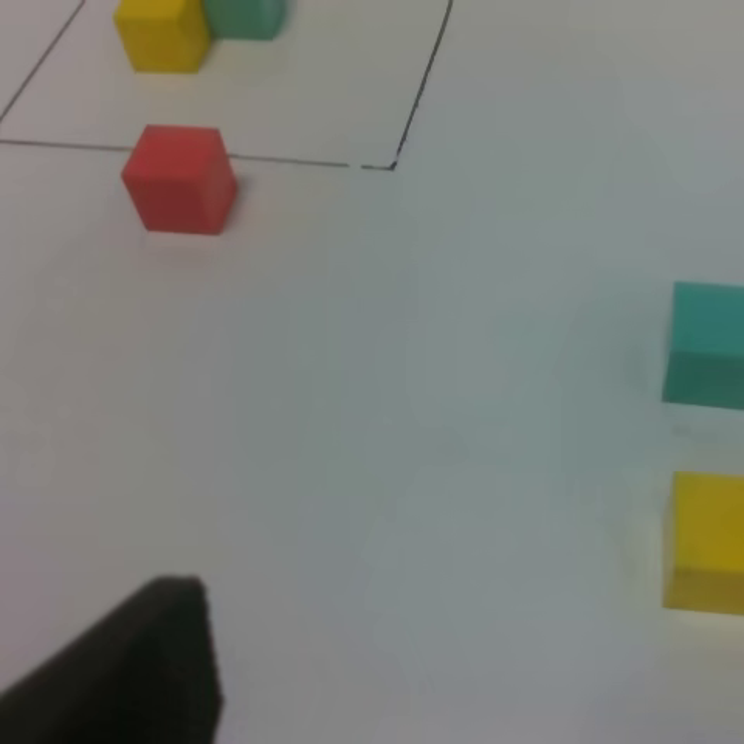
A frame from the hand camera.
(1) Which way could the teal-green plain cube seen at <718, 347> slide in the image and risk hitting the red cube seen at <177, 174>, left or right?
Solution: Left.
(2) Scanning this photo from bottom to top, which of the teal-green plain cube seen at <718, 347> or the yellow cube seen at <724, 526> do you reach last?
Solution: The teal-green plain cube.
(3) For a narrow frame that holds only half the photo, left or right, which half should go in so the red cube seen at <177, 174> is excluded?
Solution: Right.
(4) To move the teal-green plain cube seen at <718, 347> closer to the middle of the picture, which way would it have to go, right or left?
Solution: Left.
